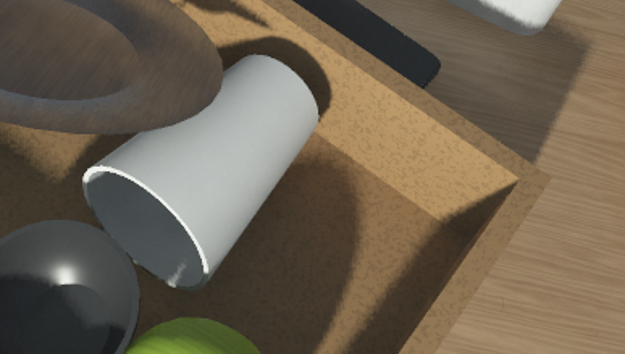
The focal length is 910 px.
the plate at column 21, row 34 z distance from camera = 44.3 cm
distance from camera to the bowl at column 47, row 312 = 43.1 cm
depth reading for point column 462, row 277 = 44.1 cm
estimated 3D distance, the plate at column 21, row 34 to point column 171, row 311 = 16.1 cm
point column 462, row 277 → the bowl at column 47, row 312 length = 19.9 cm
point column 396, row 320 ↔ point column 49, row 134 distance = 22.1 cm
